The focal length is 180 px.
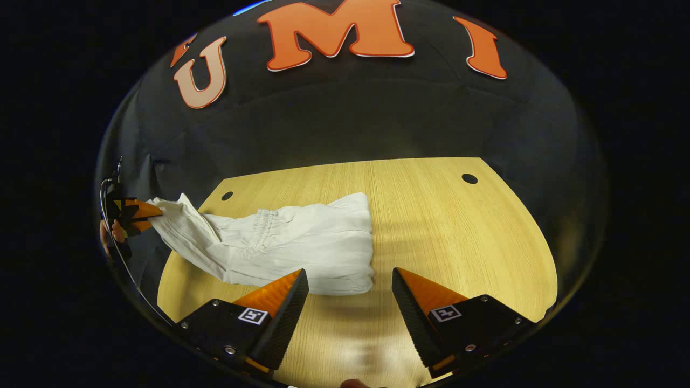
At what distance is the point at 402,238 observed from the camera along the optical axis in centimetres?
20.9

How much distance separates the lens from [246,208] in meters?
0.301

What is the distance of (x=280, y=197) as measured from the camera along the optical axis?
310 mm

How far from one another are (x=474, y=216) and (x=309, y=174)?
12.36 inches

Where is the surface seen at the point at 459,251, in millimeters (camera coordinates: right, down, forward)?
(144, 78, 175)

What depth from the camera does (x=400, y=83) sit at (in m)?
0.206

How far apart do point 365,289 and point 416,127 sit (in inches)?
11.94

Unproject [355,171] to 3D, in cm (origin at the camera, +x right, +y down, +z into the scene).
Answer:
(1.8, -6.0, 32.9)

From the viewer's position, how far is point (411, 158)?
13.23 inches

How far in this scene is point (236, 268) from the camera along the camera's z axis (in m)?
0.190

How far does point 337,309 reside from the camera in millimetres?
151

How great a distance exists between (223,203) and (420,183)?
1.375 feet

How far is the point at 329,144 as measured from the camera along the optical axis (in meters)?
0.314

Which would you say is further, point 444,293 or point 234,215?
point 234,215

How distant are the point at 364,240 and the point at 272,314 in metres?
0.143

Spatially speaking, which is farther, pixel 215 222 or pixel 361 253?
pixel 215 222

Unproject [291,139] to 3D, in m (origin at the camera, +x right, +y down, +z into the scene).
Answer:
(-0.104, -0.126, 0.300)

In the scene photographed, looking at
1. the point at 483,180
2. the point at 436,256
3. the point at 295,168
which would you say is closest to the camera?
the point at 436,256

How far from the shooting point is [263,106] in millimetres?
233

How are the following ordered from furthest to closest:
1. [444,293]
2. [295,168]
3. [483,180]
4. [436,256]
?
[295,168], [483,180], [436,256], [444,293]

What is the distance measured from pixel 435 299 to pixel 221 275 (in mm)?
265

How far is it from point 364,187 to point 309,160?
0.460 feet
